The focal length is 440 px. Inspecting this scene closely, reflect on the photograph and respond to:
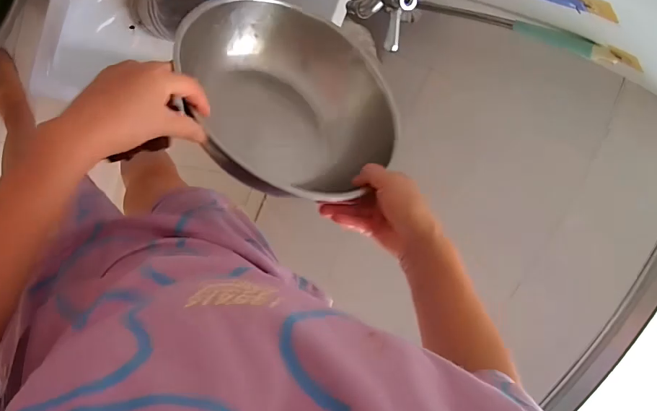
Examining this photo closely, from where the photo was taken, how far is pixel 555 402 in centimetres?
63.3

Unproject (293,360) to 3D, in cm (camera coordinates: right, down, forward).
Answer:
(-1.5, 7.5, 20.6)

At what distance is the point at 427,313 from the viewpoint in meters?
0.415

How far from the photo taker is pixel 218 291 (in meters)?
0.245

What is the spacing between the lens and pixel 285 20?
0.530 m

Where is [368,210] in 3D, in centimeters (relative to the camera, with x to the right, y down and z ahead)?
(4.6, 0.5, 49.8)

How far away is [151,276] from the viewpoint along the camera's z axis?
26.5 centimetres

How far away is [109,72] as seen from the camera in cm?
32.0

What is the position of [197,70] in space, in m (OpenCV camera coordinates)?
(-0.142, -0.155, 0.469)

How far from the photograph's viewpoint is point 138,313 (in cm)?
22.1

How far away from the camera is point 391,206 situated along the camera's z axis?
0.448 metres

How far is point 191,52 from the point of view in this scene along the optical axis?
44.5 cm
